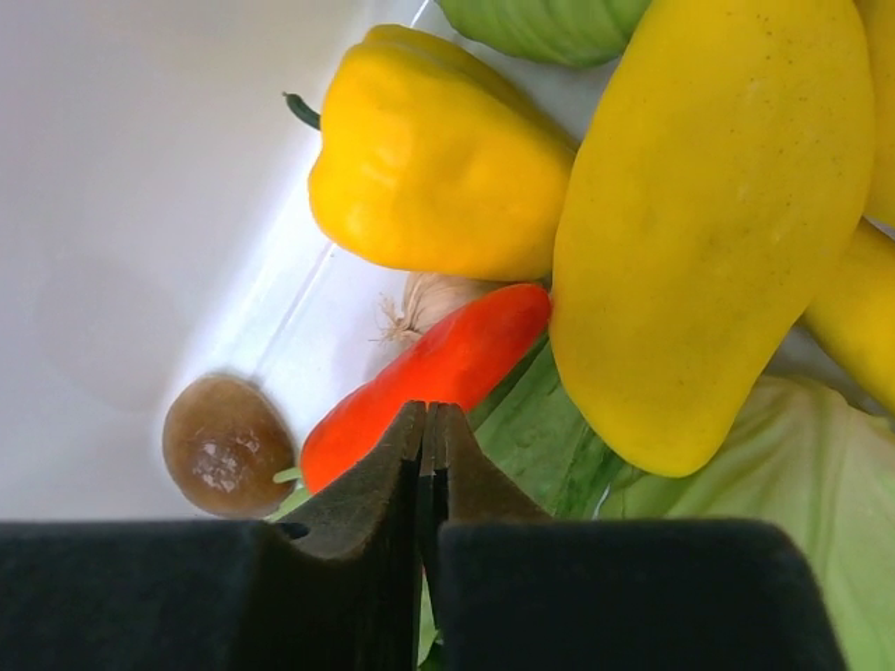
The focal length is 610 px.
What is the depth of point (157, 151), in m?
0.188
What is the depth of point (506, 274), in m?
0.194
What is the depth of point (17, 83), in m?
0.139
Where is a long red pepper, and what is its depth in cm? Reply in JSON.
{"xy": [448, 371], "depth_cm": 17.6}
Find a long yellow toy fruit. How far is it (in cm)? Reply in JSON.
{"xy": [715, 199], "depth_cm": 12.5}
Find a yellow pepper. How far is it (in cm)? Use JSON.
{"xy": [439, 175], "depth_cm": 17.1}
